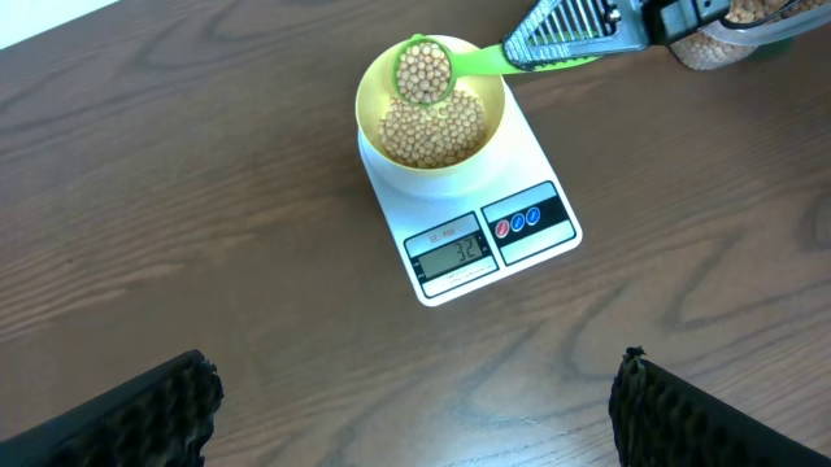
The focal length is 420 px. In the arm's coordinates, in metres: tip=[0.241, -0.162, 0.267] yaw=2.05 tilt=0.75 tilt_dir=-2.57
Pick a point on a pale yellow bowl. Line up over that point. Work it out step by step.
Pale yellow bowl: pixel (377, 90)
Spot straight below the gripper: (442, 366)
Gap right in the image: about -0.052 m
Gap up in the image: about 0.223 m
Image right, in the arm's axes = (cos(yaw), sin(yaw)) = (cos(2.05), sin(2.05)) = (-0.461, 0.887)
Image up, in the arm's axes = (-sin(yaw), cos(yaw)) = (-0.887, -0.461)
Move = gap right * image right + gap up * image up = -0.052 * (-0.461, 0.887) + 0.223 * (-0.887, -0.461) = (-0.174, -0.149) m
Target = tip + move = (0.241, -0.162) + (-0.174, -0.149) = (0.067, -0.311) m
Distance to move = sqrt((-0.174)^2 + (-0.149)^2) = 0.229 m
Lined up to begin with (within 0.02 m)? 0.229 >= 0.02, so no
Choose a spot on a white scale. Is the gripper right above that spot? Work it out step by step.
White scale: pixel (474, 235)
Spot straight below the gripper: (442, 366)
Gap right in the image: about 0.029 m
Gap up in the image: about 0.109 m
Image right, in the arm's axes = (cos(yaw), sin(yaw)) = (cos(2.05), sin(2.05)) = (-0.461, 0.887)
Image up, in the arm's axes = (-sin(yaw), cos(yaw)) = (-0.887, -0.461)
Move = gap right * image right + gap up * image up = 0.029 * (-0.461, 0.887) + 0.109 * (-0.887, -0.461) = (-0.110, -0.025) m
Target = tip + move = (0.241, -0.162) + (-0.110, -0.025) = (0.131, -0.187) m
Distance to move = sqrt((-0.110)^2 + (-0.025)^2) = 0.113 m
Lined up (within 0.02 m)? 0.113 >= 0.02, so no
